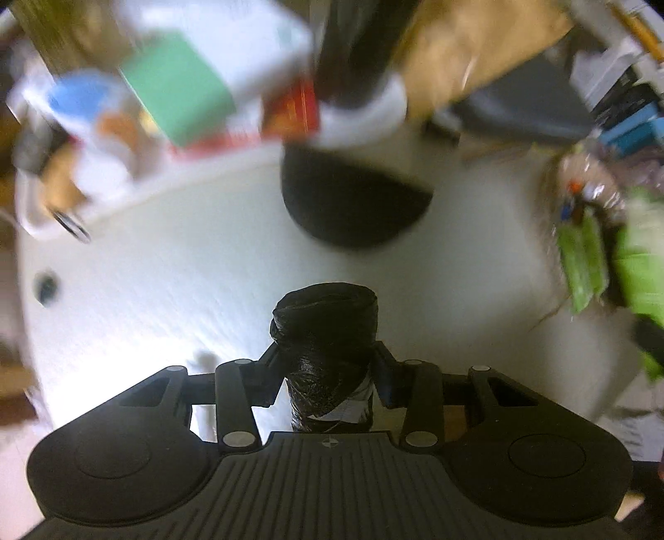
direct distance the white tabletop at column 165, row 290–point column 570, row 159: 0.500 m
point column 316, row 32 or the white tabletop at column 165, row 290 farther away: The white tabletop at column 165, row 290
closer to camera (point column 570, row 159 vs point column 113, row 385): Point column 113, row 385
camera-to-point column 100, row 364 distance: 0.218 m
point column 252, row 144 z distance from camera: 0.247 m
